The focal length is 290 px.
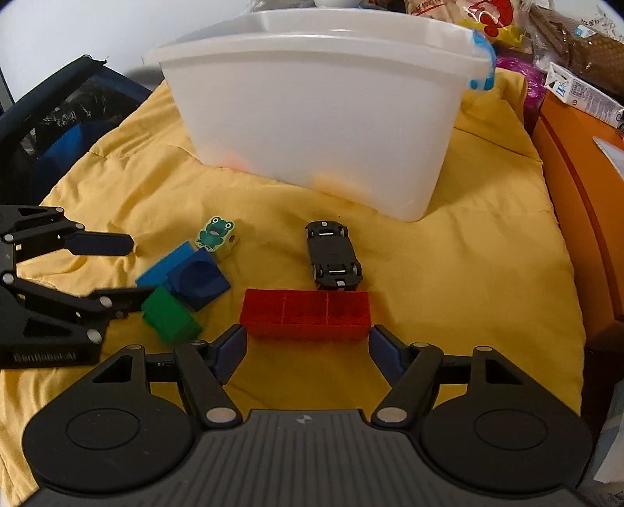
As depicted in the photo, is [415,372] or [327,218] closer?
[415,372]

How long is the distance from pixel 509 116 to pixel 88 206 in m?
0.480

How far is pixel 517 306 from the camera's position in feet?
0.533

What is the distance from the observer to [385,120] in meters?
0.157

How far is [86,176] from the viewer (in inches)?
11.51

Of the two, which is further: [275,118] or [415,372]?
[275,118]

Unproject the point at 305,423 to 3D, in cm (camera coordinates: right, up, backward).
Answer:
(-0.1, -3.3, -5.3)

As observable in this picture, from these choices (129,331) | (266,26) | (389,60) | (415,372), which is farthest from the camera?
(266,26)

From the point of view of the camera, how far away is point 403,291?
0.597 ft

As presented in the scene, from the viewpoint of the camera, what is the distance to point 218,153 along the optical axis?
0.262m

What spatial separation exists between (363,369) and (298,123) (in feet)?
0.549

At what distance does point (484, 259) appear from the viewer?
0.615 ft

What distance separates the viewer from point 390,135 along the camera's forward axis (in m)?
0.166

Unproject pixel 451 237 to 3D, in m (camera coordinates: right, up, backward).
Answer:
(0.107, 0.019, -0.202)

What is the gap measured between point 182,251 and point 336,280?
108 millimetres

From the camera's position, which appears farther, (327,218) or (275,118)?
(327,218)

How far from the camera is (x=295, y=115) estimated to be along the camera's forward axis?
7.29 inches

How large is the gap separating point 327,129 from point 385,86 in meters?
0.056

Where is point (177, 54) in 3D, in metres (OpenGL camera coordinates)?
(-0.100, 0.157, -0.161)

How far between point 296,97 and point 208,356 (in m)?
0.164

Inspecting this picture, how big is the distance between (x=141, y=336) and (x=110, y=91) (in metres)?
0.763

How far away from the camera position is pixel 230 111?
20.8 centimetres

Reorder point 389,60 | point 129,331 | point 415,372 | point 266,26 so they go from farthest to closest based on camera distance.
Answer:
point 266,26, point 129,331, point 389,60, point 415,372
